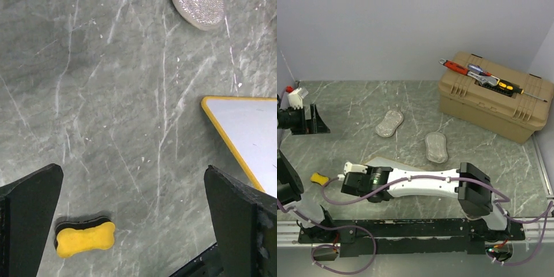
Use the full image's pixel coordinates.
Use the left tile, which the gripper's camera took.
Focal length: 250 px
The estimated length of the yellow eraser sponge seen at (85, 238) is 73 mm.
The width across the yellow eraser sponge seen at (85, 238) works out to 36 mm.
